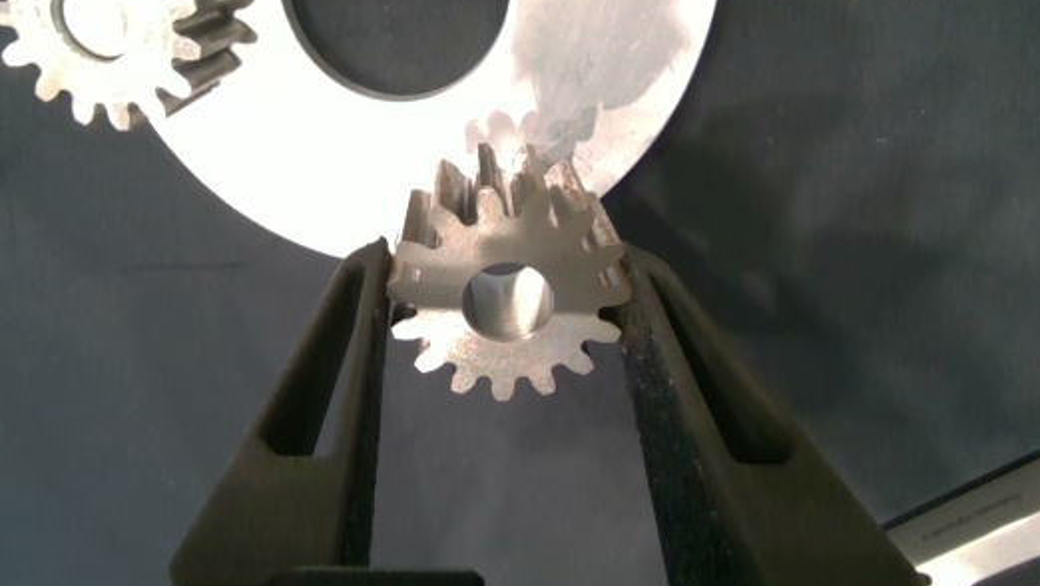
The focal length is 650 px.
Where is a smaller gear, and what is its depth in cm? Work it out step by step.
Pixel: (505, 305)
Edge pixels: (400, 242), (612, 304)
Size in the image = √((612 - 400)² + (304 - 242)²) = 221 px
Real size ≈ 3.7 cm
Depth = focal length × real size / size in the image = 650 × 3.7 / 221 = 10.9 cm
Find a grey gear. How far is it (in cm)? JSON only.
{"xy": [108, 16], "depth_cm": 11.9}
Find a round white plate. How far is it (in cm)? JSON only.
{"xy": [608, 46], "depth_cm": 14.5}
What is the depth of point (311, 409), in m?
0.088
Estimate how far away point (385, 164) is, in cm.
16.1
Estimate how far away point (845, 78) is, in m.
0.150
